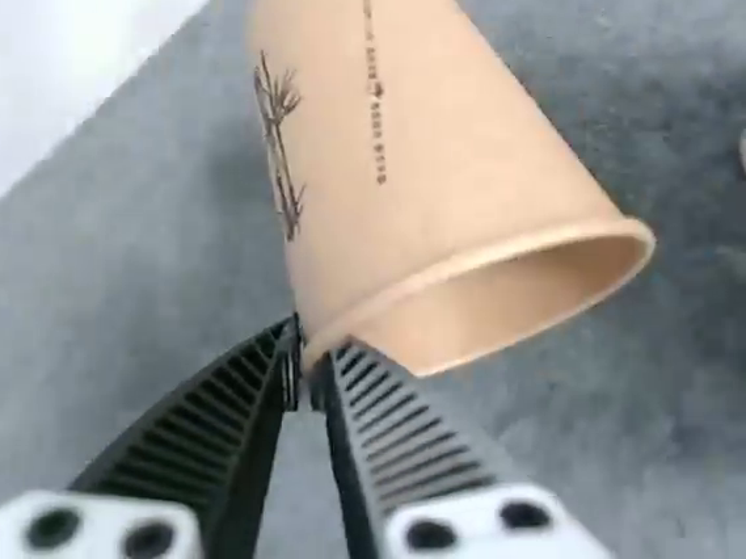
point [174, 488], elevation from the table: 7 inches.
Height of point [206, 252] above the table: 0 inches.
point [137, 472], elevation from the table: 7 inches.
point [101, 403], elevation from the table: 0 inches.
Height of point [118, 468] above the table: 7 inches.
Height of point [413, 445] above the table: 6 inches.
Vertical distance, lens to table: 9 inches.
